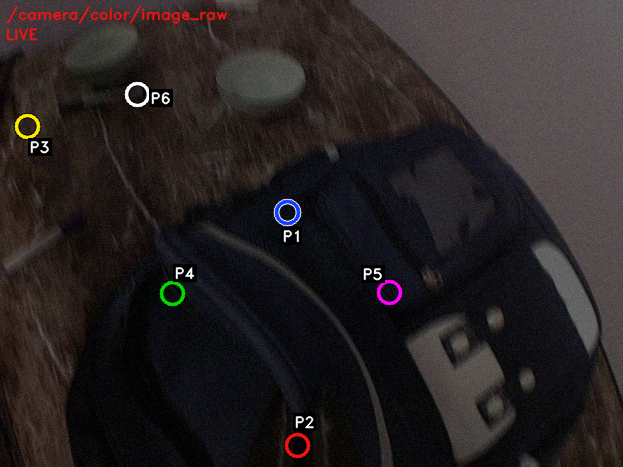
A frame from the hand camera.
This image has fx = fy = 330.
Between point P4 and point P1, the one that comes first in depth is point P4.
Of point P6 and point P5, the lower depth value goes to point P5.
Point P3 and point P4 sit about 41.8 cm from each other.
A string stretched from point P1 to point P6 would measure 33.9 cm.
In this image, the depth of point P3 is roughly 36.5 cm.
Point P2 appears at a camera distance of 7.4 cm.
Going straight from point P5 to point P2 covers 17.2 cm.
